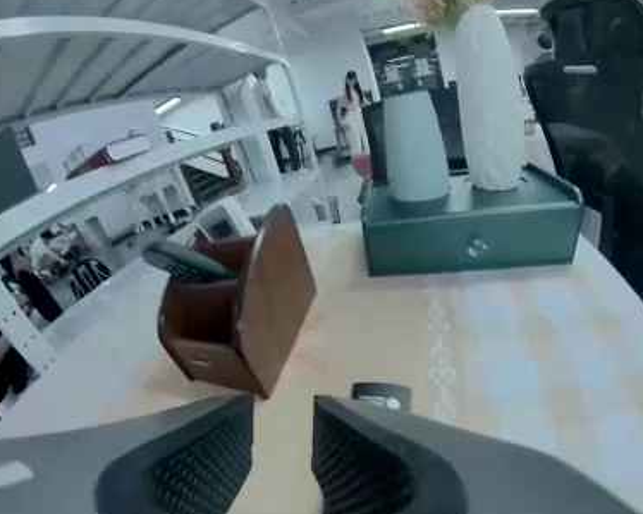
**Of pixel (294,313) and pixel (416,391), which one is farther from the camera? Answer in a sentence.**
Pixel (294,313) is farther.

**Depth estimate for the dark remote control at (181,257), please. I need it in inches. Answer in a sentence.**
That's 7.8 inches.

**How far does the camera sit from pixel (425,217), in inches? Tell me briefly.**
Roughly 10.8 inches from the viewpoint.

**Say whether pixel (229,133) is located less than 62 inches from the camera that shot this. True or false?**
true

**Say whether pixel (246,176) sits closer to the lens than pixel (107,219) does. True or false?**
true

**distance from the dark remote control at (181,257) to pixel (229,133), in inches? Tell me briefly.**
36.9 inches or so.

